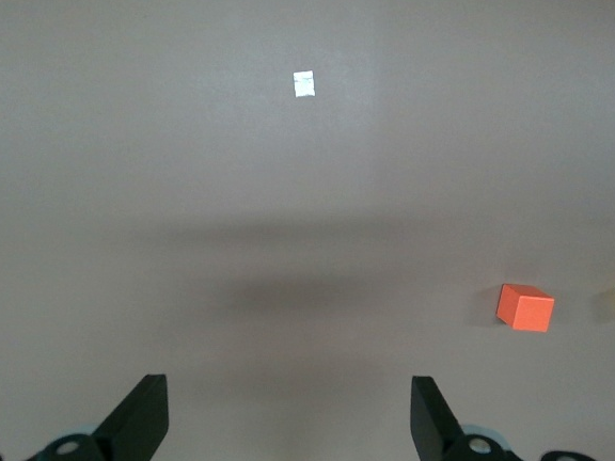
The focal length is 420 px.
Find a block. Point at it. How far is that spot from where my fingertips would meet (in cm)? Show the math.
Where the fingertips would meet: pixel (291, 385), depth ≈ 16.4 cm
Block: pixel (525, 308), depth ≈ 54.6 cm
Ahead = object depth − fingertip depth = 54.6 − 16.4 = 38.2 cm
Right of the fingertips ≈ 28.7 cm
Down from the fingertips ≈ 4.4 cm
Straight-line distance = √(ahead² + right² + down²) = √(38.2² + 28.7² + 4.4²) = 48.0 cm
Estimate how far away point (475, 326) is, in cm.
60.0
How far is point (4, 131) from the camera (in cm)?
50.6
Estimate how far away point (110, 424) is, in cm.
11.5
